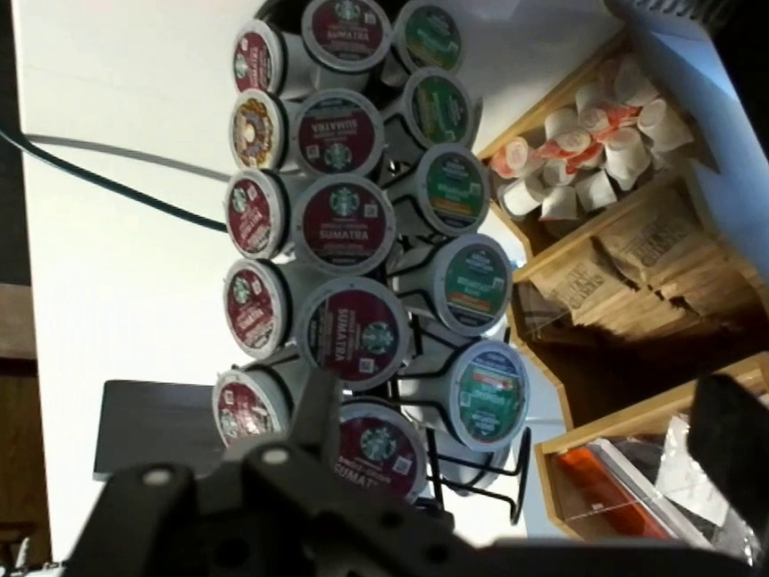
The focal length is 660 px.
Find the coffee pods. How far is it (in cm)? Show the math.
Position in the image: (346, 222)
Endpoints: (290, 225), (396, 225)
Size in the image = 396 - 290 = 106 px
Physical size ≈ 5.0 cm
Depth = focal length * physical size / size in the image = 660 * 5.0 / 106 = 31.1 cm
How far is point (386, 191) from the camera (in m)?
0.343
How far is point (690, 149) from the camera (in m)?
0.474
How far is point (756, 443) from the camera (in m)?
0.131
